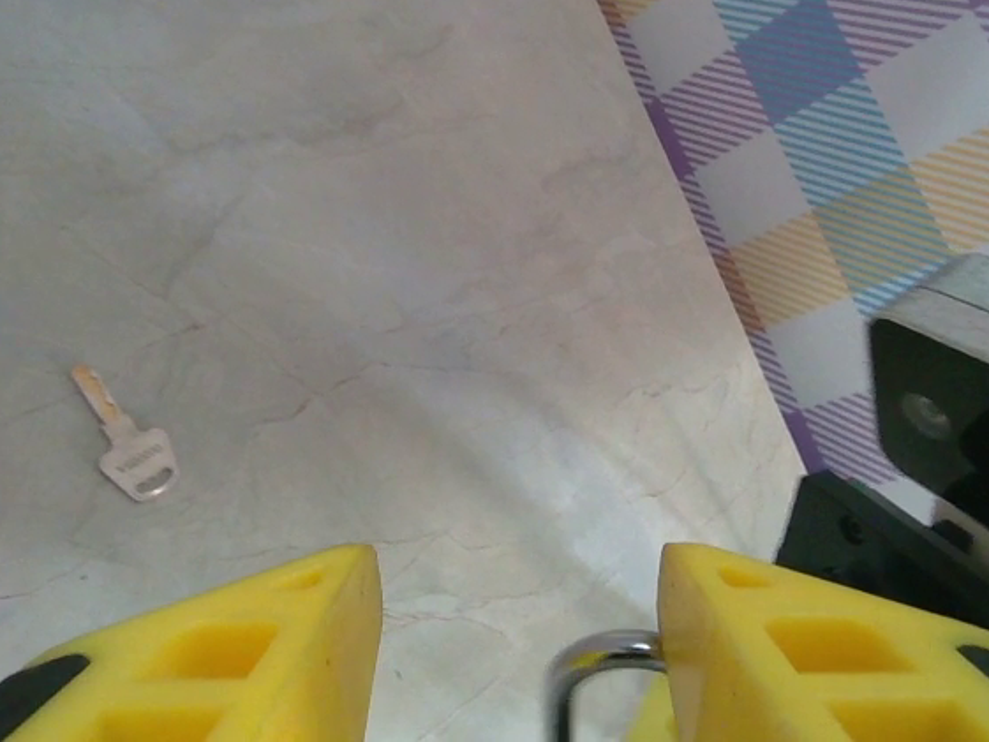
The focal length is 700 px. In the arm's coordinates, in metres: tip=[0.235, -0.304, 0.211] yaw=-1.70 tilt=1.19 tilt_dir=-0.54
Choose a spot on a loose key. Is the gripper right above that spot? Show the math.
Loose key: pixel (131, 443)
Where the gripper would land: (81, 681)
Offset right in the image ≈ -0.008 m (as if seen from straight overhead; perspective puts the point's pixel right of the landing spot)
Offset up in the image ≈ 0.074 m
Image right, in the arm's axes = (cos(yaw), sin(yaw)) = (cos(-1.70), sin(-1.70)) = (-0.129, -0.992)
Image up, in the arm's axes = (-sin(yaw), cos(yaw)) = (0.992, -0.129)
Move = offset right * image right + offset up * image up = -0.008 * (-0.129, -0.992) + 0.074 * (0.992, -0.129) = (0.074, -0.002) m
Goal = tip + move = (0.235, -0.304) + (0.074, -0.002) = (0.309, -0.306) m
Distance to move = sqrt(0.074^2 + (-0.002)^2) = 0.074 m
Lined up (within 0.02 m)? 0.074 >= 0.02, so no
